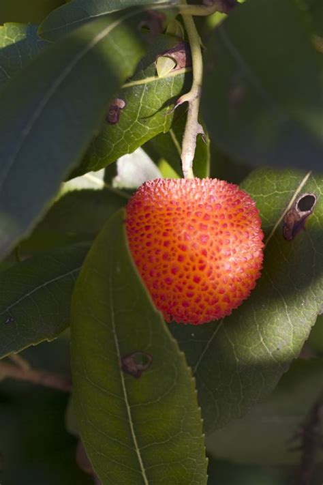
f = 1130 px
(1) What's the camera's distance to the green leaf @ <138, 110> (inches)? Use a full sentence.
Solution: The range from the camera to the green leaf @ <138, 110> is 6.8 in.
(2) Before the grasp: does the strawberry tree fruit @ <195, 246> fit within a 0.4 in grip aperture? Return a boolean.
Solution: false
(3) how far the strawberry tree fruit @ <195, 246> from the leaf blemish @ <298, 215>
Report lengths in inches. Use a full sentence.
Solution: The leaf blemish @ <298, 215> lies at a distance from the strawberry tree fruit @ <195, 246> of about 1.0 in.
